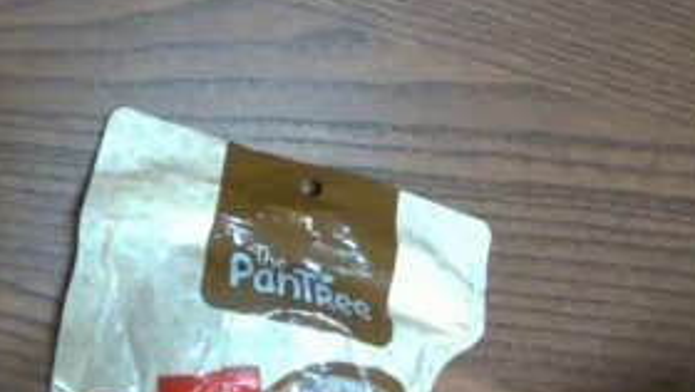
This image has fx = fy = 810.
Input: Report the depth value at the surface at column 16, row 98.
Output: Approximately 26.5 cm.
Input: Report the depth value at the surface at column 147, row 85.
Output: Approximately 28.2 cm.
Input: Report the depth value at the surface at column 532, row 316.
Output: Approximately 33.9 cm.
